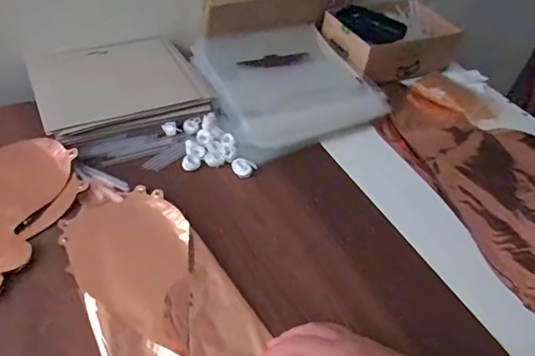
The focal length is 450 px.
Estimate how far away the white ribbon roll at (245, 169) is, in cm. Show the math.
Edges: (231, 162), (253, 173)
Physical size ≈ 2.9 cm
Apparent size = √((253 - 231)² + (173 - 162)²) = 25 px
Distance from the camera = focal length × physical size / apparent size = 450 × 2.9 / 25 = 52.2 cm
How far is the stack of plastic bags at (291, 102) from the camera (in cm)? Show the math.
Edges: (240, 153), (385, 97)
Physical size ≈ 22.3 cm
Apparent size = √((385 - 240)² + (153 - 97)²) = 155 px
Distance from the camera = focal length × physical size / apparent size = 450 × 22.3 / 155 = 64.7 cm
